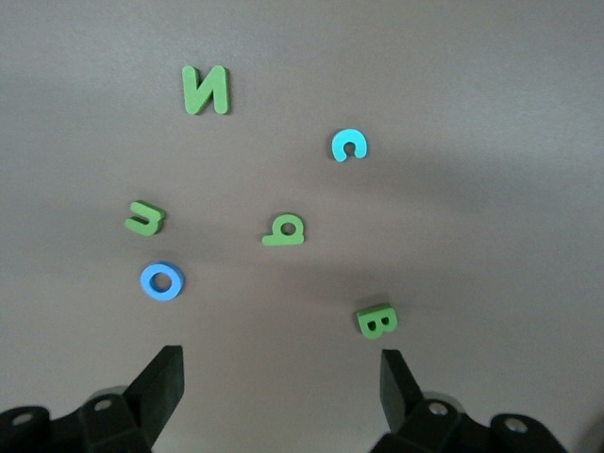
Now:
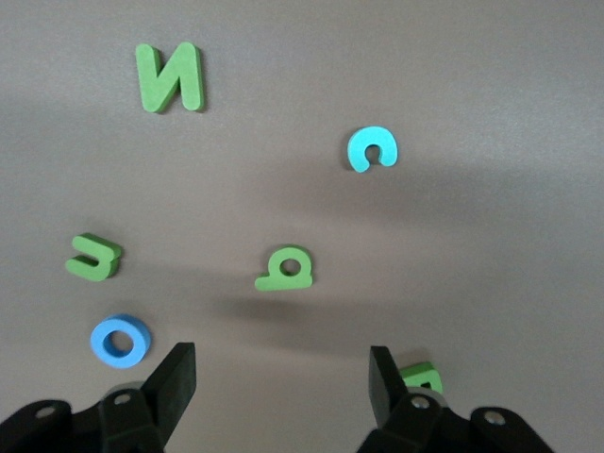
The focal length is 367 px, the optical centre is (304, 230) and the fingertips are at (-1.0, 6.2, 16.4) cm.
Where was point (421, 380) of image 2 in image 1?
[381, 316]
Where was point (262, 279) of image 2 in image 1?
[268, 237]
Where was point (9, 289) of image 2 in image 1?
[83, 240]
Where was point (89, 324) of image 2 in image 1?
[139, 267]
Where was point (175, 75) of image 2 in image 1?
[209, 89]
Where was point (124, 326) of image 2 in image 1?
[165, 269]
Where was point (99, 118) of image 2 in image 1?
[152, 117]
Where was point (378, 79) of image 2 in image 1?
[355, 95]
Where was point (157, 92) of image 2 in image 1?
[196, 100]
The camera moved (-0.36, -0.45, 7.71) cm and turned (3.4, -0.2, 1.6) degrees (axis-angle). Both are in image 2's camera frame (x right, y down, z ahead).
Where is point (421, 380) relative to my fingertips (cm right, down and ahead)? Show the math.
In image 1: (381, 316)
Lens distortion: small
Without the rotation = (381, 316) rotated by (-3.4, 0.2, -1.6) degrees = (386, 337)
Shift in y = 337 - 380 = -43 px
Pixels from centre = 337 - 230 = 107 px
Depth = (focal length * move down - pixels from centre * move ahead) / shift = (367 * (-0.45) - 107 * 7.71) / (-43) = (-165.15 - 824.97) / (-43) = -990.12 / (-43) = 23.0 cm
Right of the camera = (x - centre x) * depth / focal length = (421 - 304) * 23.0 / 367 = 7.3 cm
Down from the camera = (y - centre y) * depth / focal length = (380 - 230) * 23.0 / 367 = 9.4 cm
Offset = (right, down, depth) - fingertips = (7.3, 9.4, 23.0) - (-1.0, 6.2, 16.4) = (8.3, 3.2, 6.6) cm
Between the fingers? no
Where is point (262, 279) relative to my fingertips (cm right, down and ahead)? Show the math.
In image 1: (268, 237)
Lens distortion: small
Without the rotation = (268, 237) rotated by (-3.4, 0.2, -1.6) degrees = (270, 260)
Shift in y = 260 - 279 = -19 px
Pixels from centre = 260 - 230 = 30 px
Depth = (focal length * move down - pixels from centre * move ahead) / shift = (367 * (-0.45) - 30 * 7.71) / (-19) = (-165.15 - 231.3) / (-19) = -396.45 / (-19) = 20.9 cm
Right of the camera = (x - centre x) * depth / focal length = (262 - 304) * 20.9 / 367 = -2.4 cm
Down from the camera = (y - centre y) * depth / focal length = (279 - 230) * 20.9 / 367 = 2.8 cm
Offset = (right, down, depth) - fingertips = (-2.4, 2.8, 20.9) - (-1.0, 6.2, 16.4) = (-1.4, -3.4, 4.5) cm
Between the fingers? no
